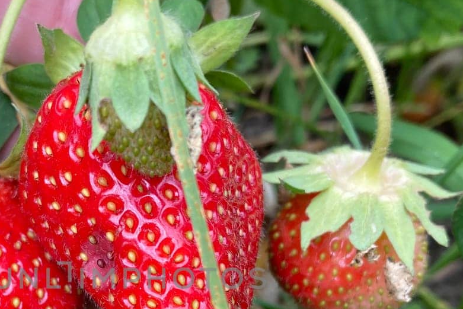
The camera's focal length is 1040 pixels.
Q1. how long is the strawberry calyx located at (x=362, y=198)
Round it.
A1. 3 cm

